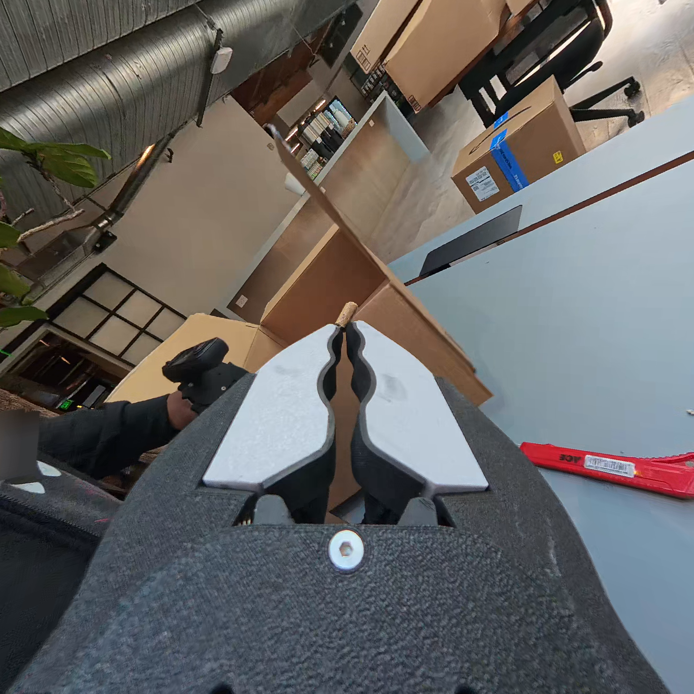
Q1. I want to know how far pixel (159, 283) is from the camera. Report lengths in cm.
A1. 424.6 centimeters or so.

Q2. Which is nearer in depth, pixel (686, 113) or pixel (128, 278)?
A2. It's pixel (686, 113).

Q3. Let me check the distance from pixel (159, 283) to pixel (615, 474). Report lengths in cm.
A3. The distance is about 507.9 centimeters.

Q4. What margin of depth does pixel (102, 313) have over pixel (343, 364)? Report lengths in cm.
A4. Something like 345.1 centimeters.

